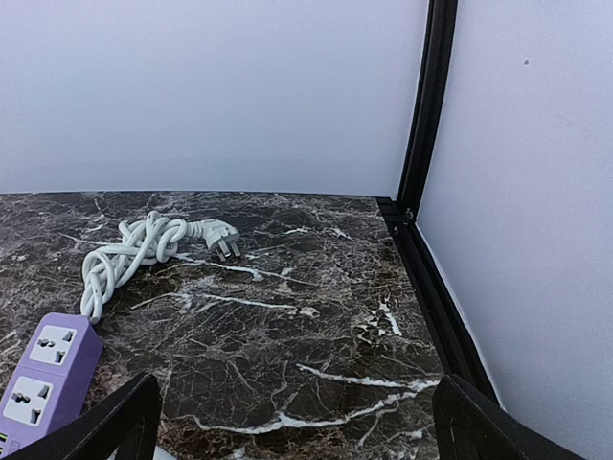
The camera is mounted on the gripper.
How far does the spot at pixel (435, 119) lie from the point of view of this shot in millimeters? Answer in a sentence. The depth is 406 millimetres.
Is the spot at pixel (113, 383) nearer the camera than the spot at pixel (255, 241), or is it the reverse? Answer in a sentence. I'd say the spot at pixel (113, 383).
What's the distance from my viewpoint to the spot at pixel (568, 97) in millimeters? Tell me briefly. Somewhere near 184 millimetres.
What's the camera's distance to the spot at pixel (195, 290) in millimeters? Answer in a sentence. I'd estimate 291 millimetres.
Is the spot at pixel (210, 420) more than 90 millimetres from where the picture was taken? Yes
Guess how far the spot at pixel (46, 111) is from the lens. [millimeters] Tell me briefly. 405 millimetres, roughly.
